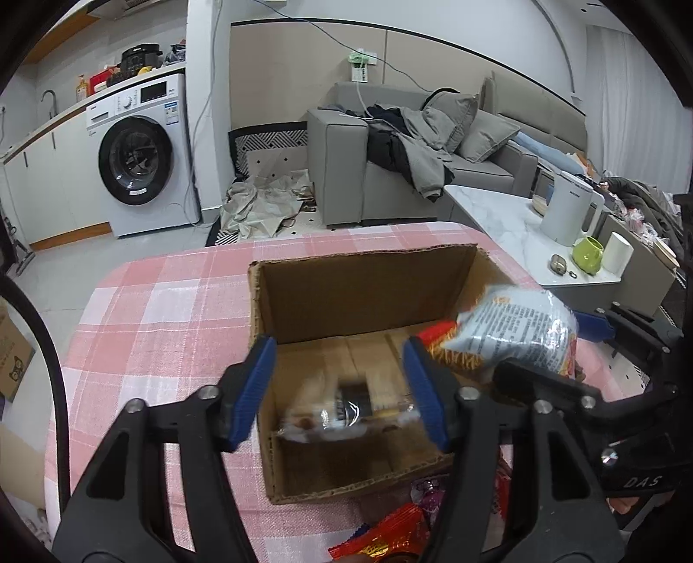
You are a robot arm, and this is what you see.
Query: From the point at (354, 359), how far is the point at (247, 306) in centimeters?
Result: Approximately 17.8 cm
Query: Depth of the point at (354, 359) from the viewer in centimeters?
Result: Approximately 29.0 cm
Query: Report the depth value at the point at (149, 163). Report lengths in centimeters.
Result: Approximately 134.7 cm
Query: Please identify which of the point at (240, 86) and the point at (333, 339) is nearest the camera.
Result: The point at (333, 339)
